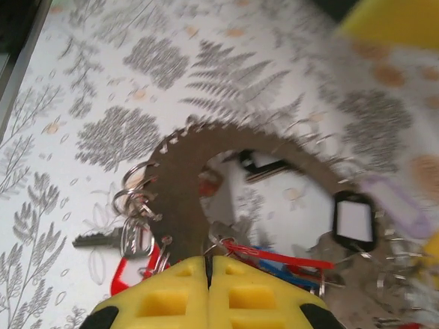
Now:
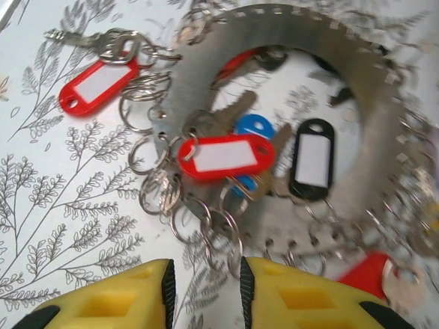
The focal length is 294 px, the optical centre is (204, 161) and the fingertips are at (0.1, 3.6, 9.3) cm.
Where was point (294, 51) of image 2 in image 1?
[223, 165]
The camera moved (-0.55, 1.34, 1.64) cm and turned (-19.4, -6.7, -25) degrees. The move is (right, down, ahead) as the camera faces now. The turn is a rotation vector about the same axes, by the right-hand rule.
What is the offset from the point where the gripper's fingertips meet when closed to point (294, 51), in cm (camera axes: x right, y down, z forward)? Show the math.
In image 1: (223, 165)
Lens distortion: small
Corrected for the turn = (223, 165) rotated by (19.4, 6.7, 25) degrees = (278, 81)
Shift in y = 81 - 51 = 30 px
Pixels from centre = 81 - 161 = -80 px
Depth = (focal length * move down - pixels from centre * move ahead) / shift = (294 * 1.34 - (-80) * 1.64) / 30 = (393.96 - (-131.2)) / 30 = 525.16 / 30 = 17.5 cm
Right of the camera = (x - centre x) * depth / focal length = (294 - 204) * 17.5 / 294 = 5.4 cm
Down from the camera = (y - centre y) * depth / focal length = (51 - 161) * 17.5 / 294 = -6.5 cm
From the fingertips = (right, down, depth) - fingertips = (5.4, -6.5, 17.5) - (0.1, 3.6, 9.3) = (5.3, -10.1, 8.2) cm
Between the fingers? no
